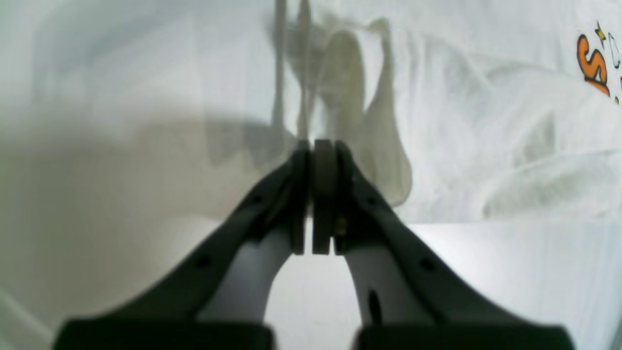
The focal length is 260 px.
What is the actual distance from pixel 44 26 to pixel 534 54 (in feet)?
1.008

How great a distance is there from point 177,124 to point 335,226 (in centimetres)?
8.6

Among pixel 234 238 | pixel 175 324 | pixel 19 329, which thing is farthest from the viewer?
pixel 19 329

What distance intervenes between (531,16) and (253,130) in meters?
0.242

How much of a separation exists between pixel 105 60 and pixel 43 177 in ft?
0.176

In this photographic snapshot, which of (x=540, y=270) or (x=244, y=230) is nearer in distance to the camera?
(x=244, y=230)

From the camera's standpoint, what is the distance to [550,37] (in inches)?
8.50

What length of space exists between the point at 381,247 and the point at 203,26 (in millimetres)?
129

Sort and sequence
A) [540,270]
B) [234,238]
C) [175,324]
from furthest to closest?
[540,270], [234,238], [175,324]

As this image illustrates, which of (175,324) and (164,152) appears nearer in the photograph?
(175,324)

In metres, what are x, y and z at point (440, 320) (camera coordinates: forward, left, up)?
(0.050, -0.024, -0.027)

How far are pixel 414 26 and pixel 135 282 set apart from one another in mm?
210

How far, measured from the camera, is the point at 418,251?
0.068 m

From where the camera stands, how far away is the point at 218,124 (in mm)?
128

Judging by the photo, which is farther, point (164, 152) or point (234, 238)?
point (164, 152)

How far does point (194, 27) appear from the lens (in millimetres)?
125

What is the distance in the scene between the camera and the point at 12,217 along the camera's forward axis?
0.099m

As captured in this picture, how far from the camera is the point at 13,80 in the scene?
0.101 m

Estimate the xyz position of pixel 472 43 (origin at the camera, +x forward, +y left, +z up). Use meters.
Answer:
(0.188, -0.112, 0.097)

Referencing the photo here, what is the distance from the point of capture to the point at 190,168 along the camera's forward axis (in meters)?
0.122

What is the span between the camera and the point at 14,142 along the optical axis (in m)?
0.100

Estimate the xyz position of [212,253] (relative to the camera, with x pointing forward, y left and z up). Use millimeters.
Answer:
(65, 26, -19)

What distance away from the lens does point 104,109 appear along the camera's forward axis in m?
0.111
